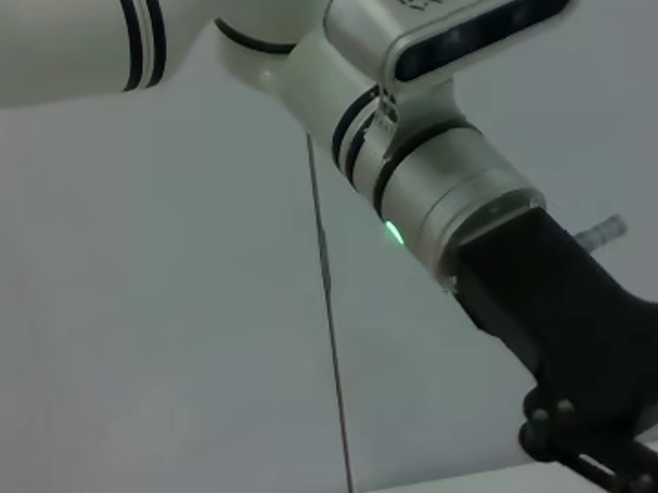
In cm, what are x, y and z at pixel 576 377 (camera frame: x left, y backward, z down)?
(-9.6, -42.7, 5.1)

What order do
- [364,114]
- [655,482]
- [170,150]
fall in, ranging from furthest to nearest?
[170,150], [364,114], [655,482]

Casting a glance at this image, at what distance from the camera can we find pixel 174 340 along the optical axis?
0.805 meters

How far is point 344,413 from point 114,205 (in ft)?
0.758

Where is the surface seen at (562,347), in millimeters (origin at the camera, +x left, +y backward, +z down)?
(-92, -434, 40)

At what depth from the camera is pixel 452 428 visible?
85.4cm

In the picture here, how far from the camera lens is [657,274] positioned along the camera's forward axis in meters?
0.888

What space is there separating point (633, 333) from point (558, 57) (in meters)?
0.463

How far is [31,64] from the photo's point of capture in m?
0.451

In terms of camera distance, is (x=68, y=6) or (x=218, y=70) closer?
(x=68, y=6)

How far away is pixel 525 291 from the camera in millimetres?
450

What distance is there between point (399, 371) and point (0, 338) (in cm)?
29.1

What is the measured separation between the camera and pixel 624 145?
874mm

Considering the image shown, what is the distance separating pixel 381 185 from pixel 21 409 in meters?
0.399

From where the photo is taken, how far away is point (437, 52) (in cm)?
44.2

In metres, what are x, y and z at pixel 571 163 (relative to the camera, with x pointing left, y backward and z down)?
(-0.189, -0.863, -0.065)

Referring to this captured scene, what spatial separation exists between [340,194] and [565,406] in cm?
41.5

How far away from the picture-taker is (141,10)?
46.9cm

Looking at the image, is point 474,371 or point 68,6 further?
point 474,371

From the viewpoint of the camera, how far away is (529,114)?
852 mm

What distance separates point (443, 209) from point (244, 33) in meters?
0.132

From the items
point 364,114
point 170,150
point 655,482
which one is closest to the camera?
point 655,482
